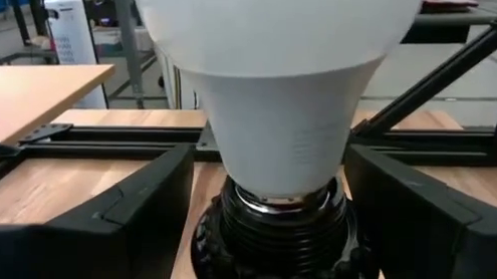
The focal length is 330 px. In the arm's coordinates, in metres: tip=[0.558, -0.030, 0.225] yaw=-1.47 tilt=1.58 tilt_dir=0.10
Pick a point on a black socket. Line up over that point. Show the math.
Black socket: at (274, 234)
Where the gripper would land: below the picture
Offset right in the picture ≈ -0.002 m
Offset up in the picture ≈ -0.033 m (measured in the arm's xy plane; from this camera angle, the point appears above the landing spot)
Picture right, in the arm's axes = (cos(yaw), sin(yaw)) = (cos(-1.47), sin(-1.47)) = (0.101, -0.995)
Picture up, in the arm's axes = (-sin(yaw), cos(yaw)) = (0.995, 0.101)
Move = offset right · picture right + offset up · picture up = -0.002 · (0.101, -0.995) + (-0.033) · (0.995, 0.101) = (-0.033, -0.001) m
New position = tip + move = (0.558, -0.030) + (-0.033, -0.001) = (0.525, -0.031) m
Length of the move = √((-0.033)² + (-0.001)²) = 0.033 m
Lined up to begin with (within 0.02 m)? 0.033 ≥ 0.02, so no
